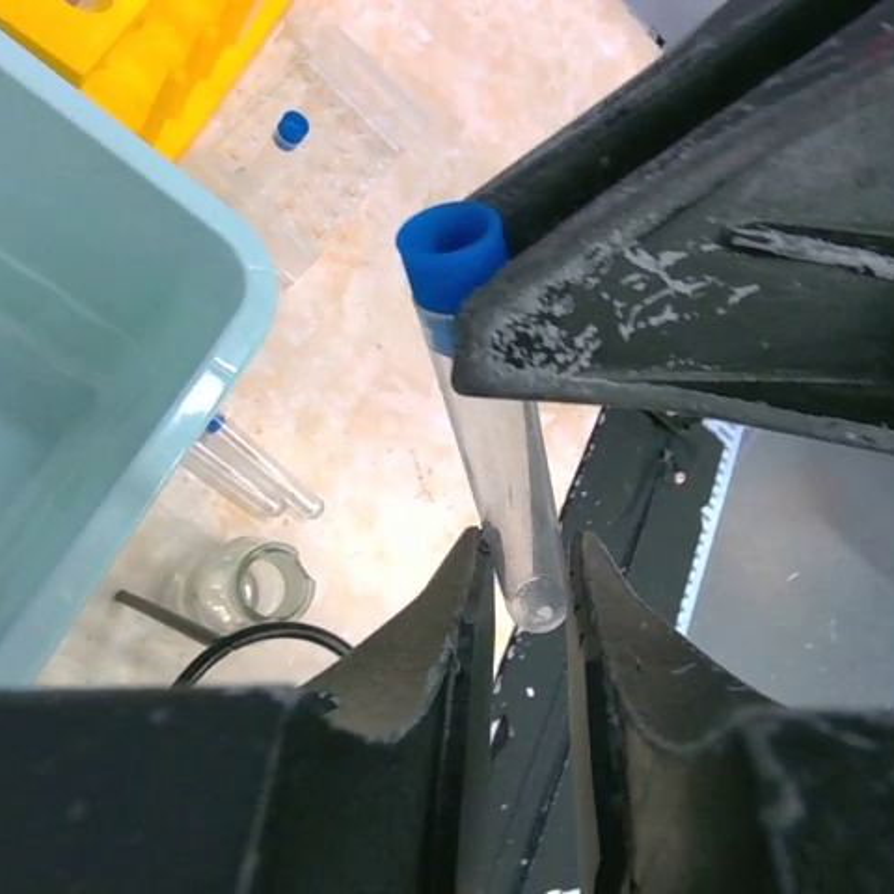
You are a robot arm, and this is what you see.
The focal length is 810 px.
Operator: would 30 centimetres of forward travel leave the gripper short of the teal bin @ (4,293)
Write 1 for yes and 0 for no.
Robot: 0
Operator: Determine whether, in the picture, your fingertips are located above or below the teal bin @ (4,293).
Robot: Below
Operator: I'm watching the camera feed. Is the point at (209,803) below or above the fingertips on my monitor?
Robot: Below
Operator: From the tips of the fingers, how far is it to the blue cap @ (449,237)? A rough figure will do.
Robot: About 7 centimetres
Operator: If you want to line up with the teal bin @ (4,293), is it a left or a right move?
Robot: Left
